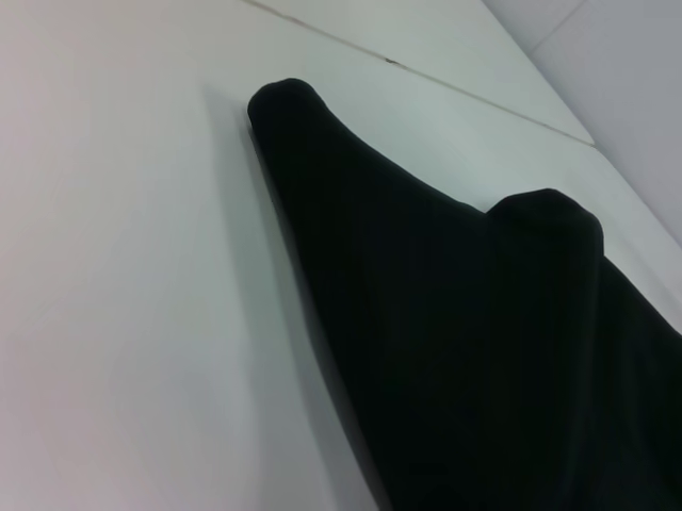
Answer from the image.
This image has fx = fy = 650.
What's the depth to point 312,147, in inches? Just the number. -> 12
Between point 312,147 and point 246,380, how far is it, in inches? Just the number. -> 5
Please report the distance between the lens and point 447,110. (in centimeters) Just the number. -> 53
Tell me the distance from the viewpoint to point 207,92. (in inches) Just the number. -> 12
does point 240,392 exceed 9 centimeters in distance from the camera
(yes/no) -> Yes
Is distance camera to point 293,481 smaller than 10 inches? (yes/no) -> Yes
